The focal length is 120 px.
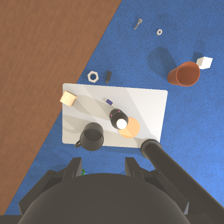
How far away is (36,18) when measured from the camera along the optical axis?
4.102ft

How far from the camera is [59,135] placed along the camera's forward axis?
0.51m

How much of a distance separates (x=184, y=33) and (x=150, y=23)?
0.439 ft

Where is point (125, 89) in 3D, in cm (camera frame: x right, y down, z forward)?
(5.4, -8.9, 50.3)

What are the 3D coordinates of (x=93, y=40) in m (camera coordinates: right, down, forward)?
(-0.200, -0.763, 1.332)

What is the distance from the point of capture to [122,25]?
468mm

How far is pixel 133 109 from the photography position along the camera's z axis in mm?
518

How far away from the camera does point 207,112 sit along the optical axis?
1.797 ft

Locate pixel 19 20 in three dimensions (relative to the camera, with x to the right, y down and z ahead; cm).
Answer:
(-97.0, -94.9, 123.8)

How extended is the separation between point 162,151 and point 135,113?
6.85 inches

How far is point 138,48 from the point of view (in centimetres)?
48.4

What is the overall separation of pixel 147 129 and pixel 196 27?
0.43 metres

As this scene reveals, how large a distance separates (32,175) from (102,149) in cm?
35.3

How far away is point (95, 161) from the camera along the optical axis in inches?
21.32

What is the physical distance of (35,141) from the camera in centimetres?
144.4

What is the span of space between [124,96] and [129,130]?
0.472 ft

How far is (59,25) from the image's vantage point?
1.28m
